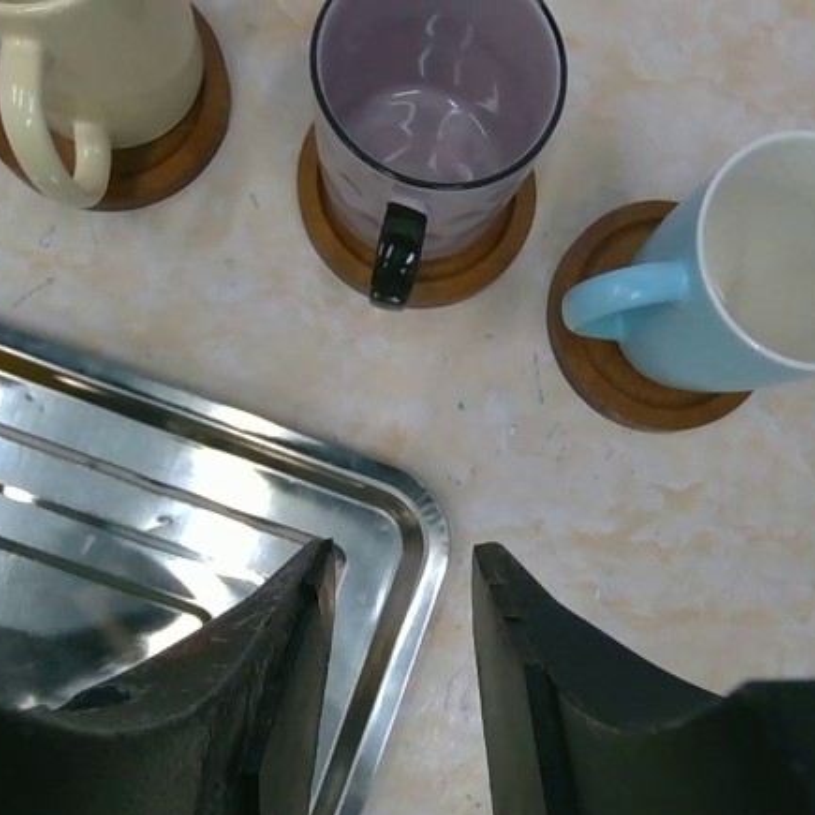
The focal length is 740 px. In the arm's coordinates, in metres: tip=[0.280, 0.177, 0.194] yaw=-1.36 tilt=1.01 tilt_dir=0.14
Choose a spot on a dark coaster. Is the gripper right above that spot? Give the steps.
Dark coaster: pixel (452, 280)
Spot straight below the gripper: (359, 555)
Gap right in the image ≈ 0.039 m
Gap up in the image ≈ 0.123 m
Image right, in the arm's axes = (cos(yaw), sin(yaw)) = (cos(-1.36), sin(-1.36)) = (0.209, -0.978)
Image up, in the arm's axes = (-sin(yaw), cos(yaw)) = (0.978, 0.209)
Move = gap right × image right + gap up × image up = 0.039 × (0.209, -0.978) + 0.123 × (0.978, 0.209) = (0.128, -0.012) m
Goal = tip + move = (0.280, 0.177) + (0.128, -0.012) = (0.408, 0.165) m
Distance to move = √(0.128² + (-0.012)²) = 0.129 m
Lined up (within 0.02 m)? 0.129 ≥ 0.02, so no
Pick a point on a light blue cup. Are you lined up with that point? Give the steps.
Light blue cup: pixel (782, 276)
Spot straight below the gripper: (359, 555)
Gap right in the image ≈ 0.172 m
Gap up in the image ≈ 0.117 m
Image right, in the arm's axes = (cos(yaw), sin(yaw)) = (cos(-1.36), sin(-1.36)) = (0.209, -0.978)
Image up, in the arm's axes = (-sin(yaw), cos(yaw)) = (0.978, 0.209)
Move = gap right × image right + gap up × image up = 0.172 × (0.209, -0.978) + 0.117 × (0.978, 0.209) = (0.150, -0.144) m
Goal = tip + move = (0.280, 0.177) + (0.150, -0.144) = (0.430, 0.033) m
Distance to move = √(0.150² + (-0.144)²) = 0.208 m
Lined up (within 0.02 m)? 0.208 ≥ 0.02, so no
